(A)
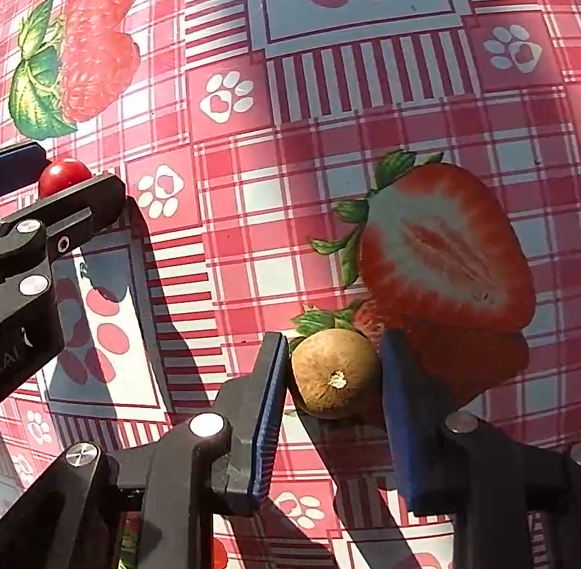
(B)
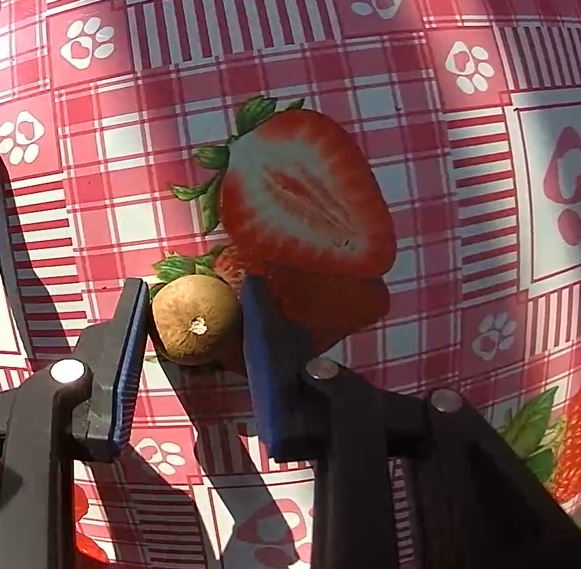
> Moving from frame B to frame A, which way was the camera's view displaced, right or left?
left
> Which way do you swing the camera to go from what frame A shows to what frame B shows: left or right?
right
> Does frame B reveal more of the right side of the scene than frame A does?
yes
